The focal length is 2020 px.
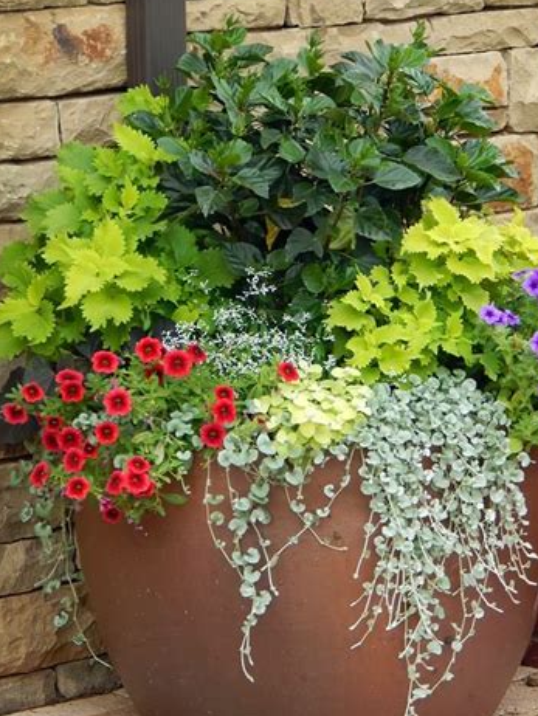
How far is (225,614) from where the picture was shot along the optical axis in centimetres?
346

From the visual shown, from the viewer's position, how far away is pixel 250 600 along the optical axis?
3.44 metres

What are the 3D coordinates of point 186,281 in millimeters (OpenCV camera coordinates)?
(-151, -141, 3717)

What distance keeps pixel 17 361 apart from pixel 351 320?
70 cm

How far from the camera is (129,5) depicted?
3.97 metres

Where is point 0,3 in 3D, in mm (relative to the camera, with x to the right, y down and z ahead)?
(-503, -664, 3800)

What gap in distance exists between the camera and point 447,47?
442 centimetres

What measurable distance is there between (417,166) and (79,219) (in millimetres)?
626

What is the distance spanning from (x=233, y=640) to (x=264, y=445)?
36 cm

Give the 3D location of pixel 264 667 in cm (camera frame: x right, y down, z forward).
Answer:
(-1, 54, 348)

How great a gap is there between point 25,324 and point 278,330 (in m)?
0.46

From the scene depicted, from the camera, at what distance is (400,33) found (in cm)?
436

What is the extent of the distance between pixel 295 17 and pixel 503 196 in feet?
2.21

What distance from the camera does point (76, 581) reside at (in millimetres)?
4043

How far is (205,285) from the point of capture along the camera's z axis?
372 cm

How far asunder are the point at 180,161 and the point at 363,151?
1.14 ft

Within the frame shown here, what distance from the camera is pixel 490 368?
141 inches

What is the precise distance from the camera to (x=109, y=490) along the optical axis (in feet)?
11.2
